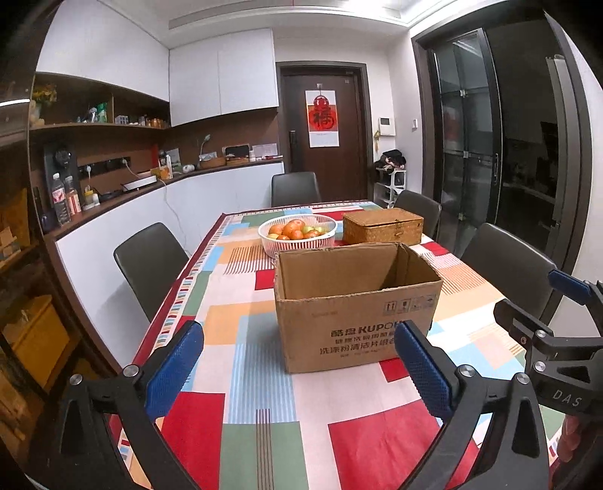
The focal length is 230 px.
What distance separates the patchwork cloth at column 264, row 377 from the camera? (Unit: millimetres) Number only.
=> 336
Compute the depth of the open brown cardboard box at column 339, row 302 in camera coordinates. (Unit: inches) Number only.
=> 11
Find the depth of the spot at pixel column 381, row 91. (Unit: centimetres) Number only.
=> 195
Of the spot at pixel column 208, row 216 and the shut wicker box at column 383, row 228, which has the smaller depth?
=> shut wicker box at column 383, row 228
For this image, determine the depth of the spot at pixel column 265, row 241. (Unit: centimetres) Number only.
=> 69
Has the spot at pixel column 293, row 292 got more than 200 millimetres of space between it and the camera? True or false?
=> true
